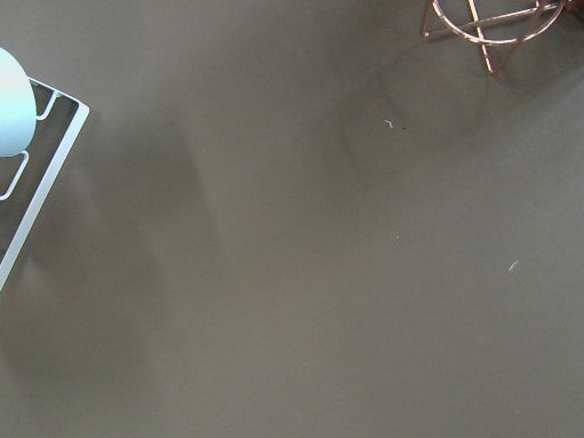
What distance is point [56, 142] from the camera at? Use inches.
16.9 in

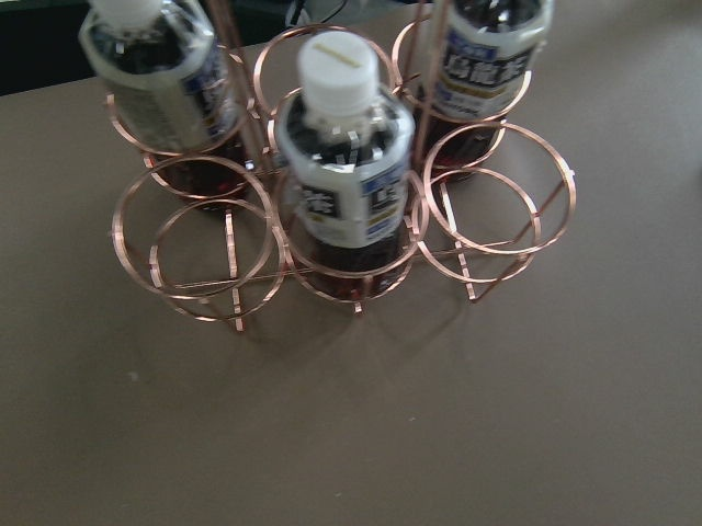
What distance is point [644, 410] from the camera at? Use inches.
14.8 in

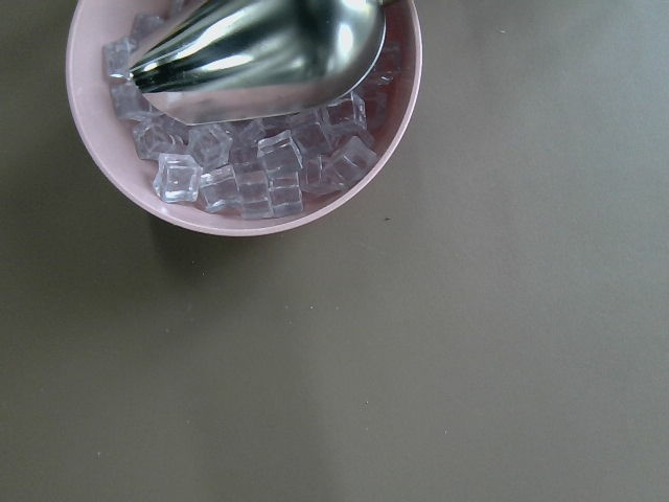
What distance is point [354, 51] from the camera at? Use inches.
9.9 in

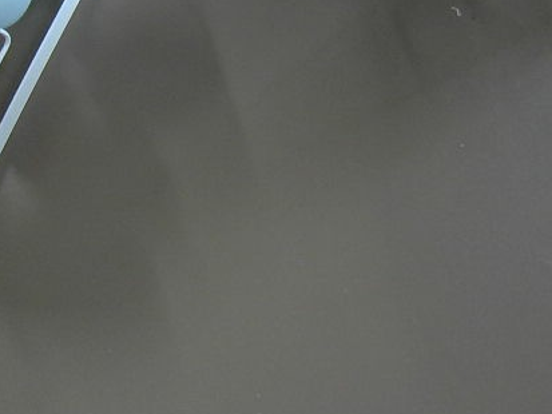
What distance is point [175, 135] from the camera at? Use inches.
16.0 in

